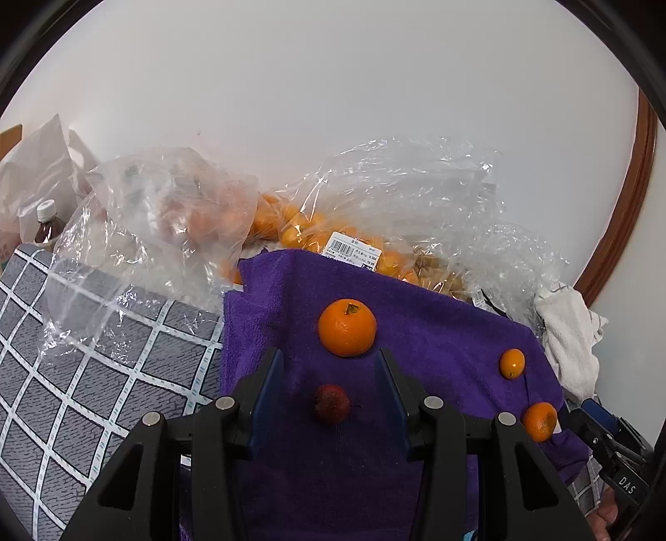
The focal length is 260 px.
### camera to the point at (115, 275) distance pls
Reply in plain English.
The estimated depth of the point at (115, 275) from the camera is 146 millimetres.

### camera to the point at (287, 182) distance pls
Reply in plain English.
The estimated depth of the point at (287, 182) from the camera is 308 millimetres.

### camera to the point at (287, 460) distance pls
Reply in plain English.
The estimated depth of the point at (287, 460) from the camera is 113 millimetres.

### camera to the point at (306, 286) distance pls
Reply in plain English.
The estimated depth of the point at (306, 286) from the camera is 200 millimetres.

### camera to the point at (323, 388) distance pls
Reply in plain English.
The estimated depth of the point at (323, 388) from the camera is 141 millimetres.

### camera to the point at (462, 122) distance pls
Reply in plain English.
The estimated depth of the point at (462, 122) from the camera is 267 millimetres.

